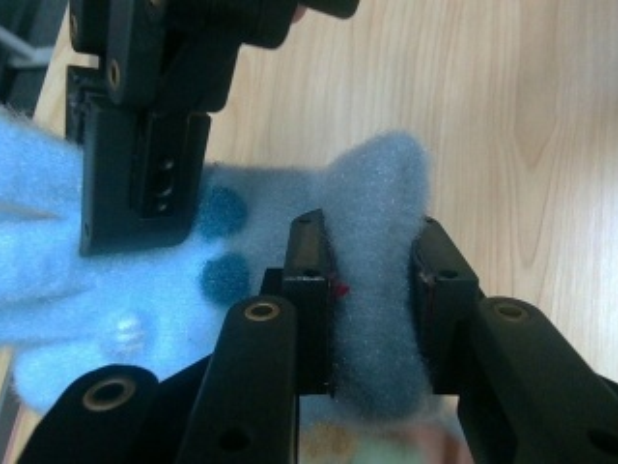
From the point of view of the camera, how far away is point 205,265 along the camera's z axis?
117 millimetres

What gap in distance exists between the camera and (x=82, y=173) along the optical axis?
10.2cm

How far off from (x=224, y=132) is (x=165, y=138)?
256mm

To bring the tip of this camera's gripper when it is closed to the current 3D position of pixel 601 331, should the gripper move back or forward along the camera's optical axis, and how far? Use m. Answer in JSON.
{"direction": "forward", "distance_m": 0.095}

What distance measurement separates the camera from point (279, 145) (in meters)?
0.314

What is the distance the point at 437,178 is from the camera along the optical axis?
26.0cm

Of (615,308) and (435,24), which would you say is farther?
(435,24)

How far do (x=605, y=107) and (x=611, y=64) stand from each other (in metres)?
0.027

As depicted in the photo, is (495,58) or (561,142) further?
(495,58)

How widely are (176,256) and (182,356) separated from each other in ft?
0.096

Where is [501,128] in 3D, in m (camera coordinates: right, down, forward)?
(0.117, -0.063, 0.251)

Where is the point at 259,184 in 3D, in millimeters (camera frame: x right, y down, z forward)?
(-13, -13, 115)

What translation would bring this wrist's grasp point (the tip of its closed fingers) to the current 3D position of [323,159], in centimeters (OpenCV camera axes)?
(-0.3, -5.9, 18.3)

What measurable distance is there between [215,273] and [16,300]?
49 mm

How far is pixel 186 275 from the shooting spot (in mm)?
122

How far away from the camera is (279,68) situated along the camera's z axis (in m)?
0.331

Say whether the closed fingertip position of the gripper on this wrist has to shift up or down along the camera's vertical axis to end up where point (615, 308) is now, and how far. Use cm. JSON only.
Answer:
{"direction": "down", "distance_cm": 3.2}

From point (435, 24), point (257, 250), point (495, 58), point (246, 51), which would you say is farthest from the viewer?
point (246, 51)

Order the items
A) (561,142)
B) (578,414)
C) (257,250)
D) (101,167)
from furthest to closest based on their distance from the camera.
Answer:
(561,142) > (257,250) > (101,167) > (578,414)

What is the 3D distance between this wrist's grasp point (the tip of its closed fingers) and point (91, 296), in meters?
0.074

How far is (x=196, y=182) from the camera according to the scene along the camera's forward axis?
4.09 inches

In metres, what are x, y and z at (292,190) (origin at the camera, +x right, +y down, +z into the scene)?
(-0.004, -0.011, 0.112)

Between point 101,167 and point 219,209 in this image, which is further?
point 219,209

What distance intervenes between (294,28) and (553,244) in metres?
0.249

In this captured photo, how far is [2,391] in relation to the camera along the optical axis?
36.8 centimetres

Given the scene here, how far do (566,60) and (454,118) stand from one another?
0.071 m

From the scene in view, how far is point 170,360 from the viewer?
0.122m
